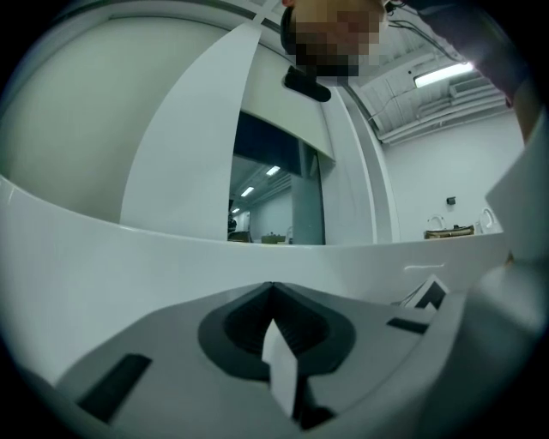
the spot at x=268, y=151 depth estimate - 36.7 in
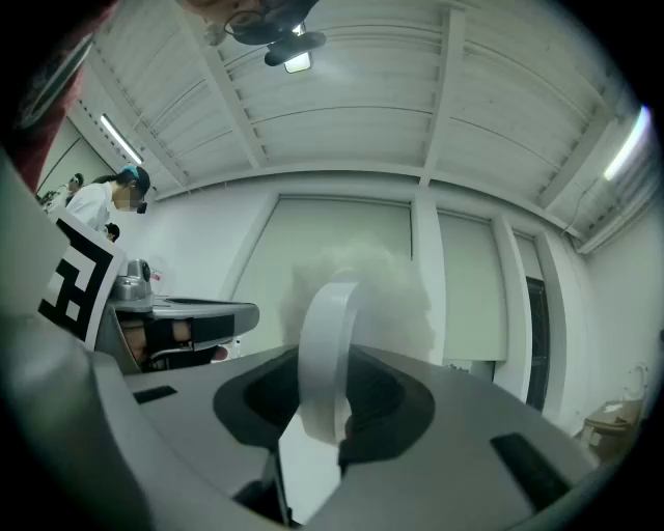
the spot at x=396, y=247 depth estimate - 51.4 in
